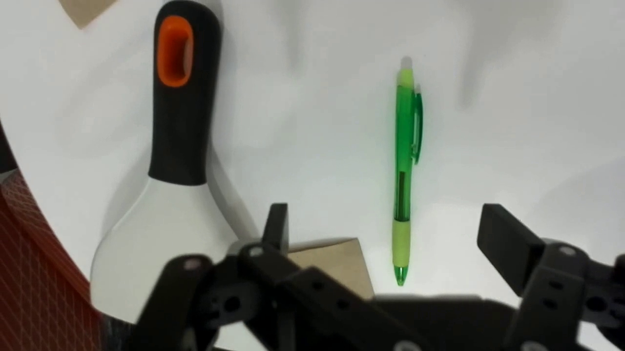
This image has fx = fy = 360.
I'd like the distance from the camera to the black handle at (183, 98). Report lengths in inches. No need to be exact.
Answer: I'd estimate 8 in.
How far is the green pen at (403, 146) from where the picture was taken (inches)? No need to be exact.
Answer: About 8 in from the camera.
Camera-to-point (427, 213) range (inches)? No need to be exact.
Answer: About 9 in.
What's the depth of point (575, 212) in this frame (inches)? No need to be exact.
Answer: 8 in.
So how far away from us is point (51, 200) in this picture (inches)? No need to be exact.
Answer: Looks like 11 in.
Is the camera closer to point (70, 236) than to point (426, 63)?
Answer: No
